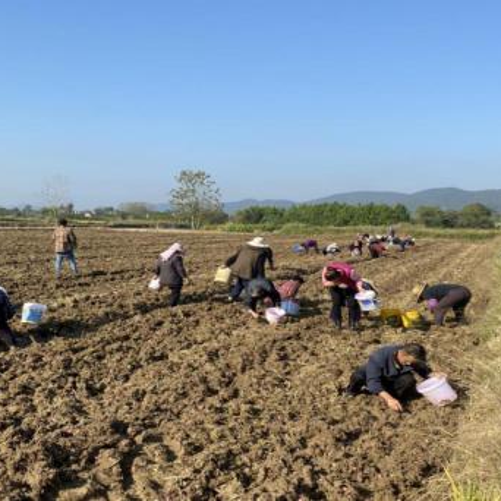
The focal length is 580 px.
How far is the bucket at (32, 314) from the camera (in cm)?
809.4
